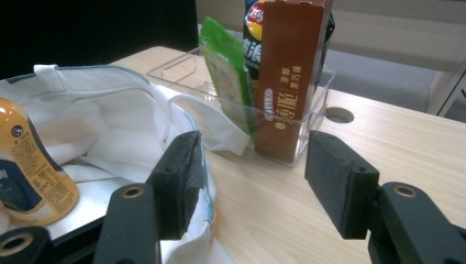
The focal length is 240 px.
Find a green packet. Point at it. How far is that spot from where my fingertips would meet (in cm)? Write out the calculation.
Where the fingertips would meet: at (251, 146), depth: about 11.2 cm
Green packet: at (220, 46), depth: about 28.1 cm
Ahead = object depth - fingertip depth = 28.1 - 11.2 = 16.9 cm
Right of the fingertips: about -2.3 cm
Down from the fingertips: about -10.7 cm
Distance = sqrt(ahead^2 + right^2 + down^2) = sqrt(16.9^2 + (-2.3)^2 + (-10.7)^2) = 20.1 cm
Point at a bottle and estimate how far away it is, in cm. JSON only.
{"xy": [40, 191], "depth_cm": 23.4}
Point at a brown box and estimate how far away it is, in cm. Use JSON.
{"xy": [295, 18], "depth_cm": 20.9}
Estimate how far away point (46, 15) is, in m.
1.019
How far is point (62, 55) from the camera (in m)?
1.117
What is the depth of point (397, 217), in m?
0.055
